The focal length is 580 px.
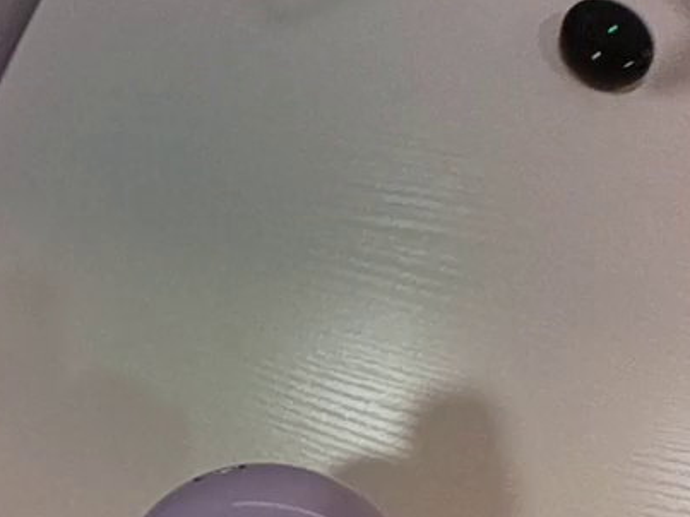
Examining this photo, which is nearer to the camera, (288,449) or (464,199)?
(288,449)

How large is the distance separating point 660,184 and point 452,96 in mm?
106

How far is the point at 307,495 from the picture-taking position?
0.266 ft

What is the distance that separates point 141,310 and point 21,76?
172 millimetres

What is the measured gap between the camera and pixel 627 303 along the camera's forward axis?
0.762 ft

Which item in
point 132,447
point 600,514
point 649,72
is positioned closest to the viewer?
point 600,514

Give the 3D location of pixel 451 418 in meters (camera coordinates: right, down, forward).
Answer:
(0.044, 0.064, 0.227)

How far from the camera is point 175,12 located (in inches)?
11.58

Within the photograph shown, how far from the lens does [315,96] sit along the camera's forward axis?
0.271 metres

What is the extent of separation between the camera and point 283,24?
11.20 inches

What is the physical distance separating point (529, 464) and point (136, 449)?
0.166 metres

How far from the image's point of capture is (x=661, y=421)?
0.218 metres

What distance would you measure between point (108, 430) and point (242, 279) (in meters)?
0.091

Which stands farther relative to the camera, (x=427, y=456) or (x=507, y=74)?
(x=507, y=74)

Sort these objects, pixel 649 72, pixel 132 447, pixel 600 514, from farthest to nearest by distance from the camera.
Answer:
pixel 649 72, pixel 132 447, pixel 600 514

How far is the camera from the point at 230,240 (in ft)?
0.836

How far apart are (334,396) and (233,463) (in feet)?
0.166

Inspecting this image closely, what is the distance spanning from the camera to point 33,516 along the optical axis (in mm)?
227

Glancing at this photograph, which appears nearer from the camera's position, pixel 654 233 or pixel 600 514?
pixel 600 514

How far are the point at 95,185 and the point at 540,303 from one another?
8.50 inches

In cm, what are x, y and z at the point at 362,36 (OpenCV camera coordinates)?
(1.1, -11.0, 27.8)

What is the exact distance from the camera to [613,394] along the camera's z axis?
223mm

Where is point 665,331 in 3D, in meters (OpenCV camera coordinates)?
(0.140, 0.031, 0.227)
